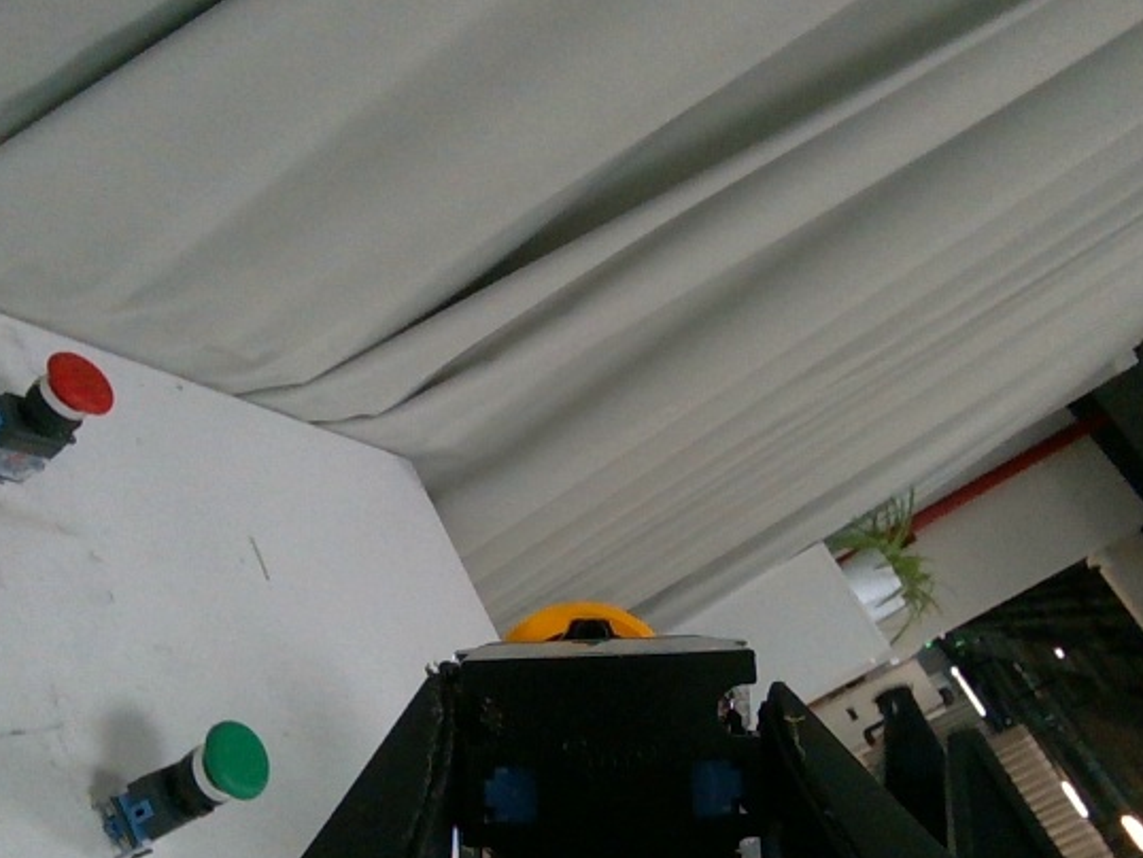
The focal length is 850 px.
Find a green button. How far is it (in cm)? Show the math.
Position in the image: (232, 752)
Endpoints: (236, 723), (236, 797)
Size in pixels = 797 − 723 = 74 px
True size ≈ 3.3 cm
Distance from the camera = focal length × true size ÷ size in pixels = 850 × 3.3 ÷ 74 = 37.9 cm
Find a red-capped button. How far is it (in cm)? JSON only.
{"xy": [77, 381], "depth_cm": 43.1}
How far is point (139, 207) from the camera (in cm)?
47.0
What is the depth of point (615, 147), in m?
0.601
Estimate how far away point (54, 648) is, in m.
0.425
